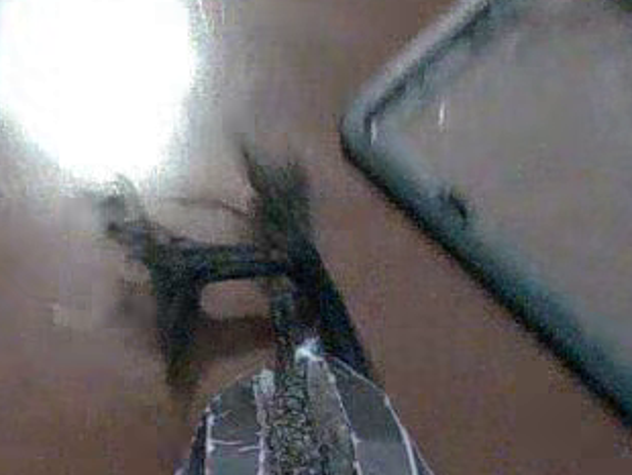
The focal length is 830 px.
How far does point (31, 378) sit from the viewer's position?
116 millimetres

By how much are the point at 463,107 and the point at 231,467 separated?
0.291 ft

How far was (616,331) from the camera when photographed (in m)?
0.134

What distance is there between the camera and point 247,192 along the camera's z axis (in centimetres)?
13.4

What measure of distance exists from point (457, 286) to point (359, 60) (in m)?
0.043

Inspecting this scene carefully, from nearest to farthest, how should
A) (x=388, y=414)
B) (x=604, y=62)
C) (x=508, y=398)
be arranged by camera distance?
1. (x=388, y=414)
2. (x=508, y=398)
3. (x=604, y=62)

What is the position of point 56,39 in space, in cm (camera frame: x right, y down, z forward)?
(-4.6, -3.5, 14.3)

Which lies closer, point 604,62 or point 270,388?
point 270,388

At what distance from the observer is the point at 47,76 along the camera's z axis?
0.458 feet

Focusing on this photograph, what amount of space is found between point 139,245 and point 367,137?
0.138 feet

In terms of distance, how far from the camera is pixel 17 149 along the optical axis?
132 mm

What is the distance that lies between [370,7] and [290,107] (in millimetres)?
26

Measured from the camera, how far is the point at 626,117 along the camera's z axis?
152 millimetres

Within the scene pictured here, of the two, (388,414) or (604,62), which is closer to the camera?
(388,414)

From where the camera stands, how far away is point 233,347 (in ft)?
0.388

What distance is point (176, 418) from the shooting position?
4.58 inches

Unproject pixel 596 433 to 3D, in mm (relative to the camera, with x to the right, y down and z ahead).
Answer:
(41, 29, 127)

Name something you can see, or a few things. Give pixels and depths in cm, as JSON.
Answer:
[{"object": "black strap", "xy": [211, 266], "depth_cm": 11.9}]
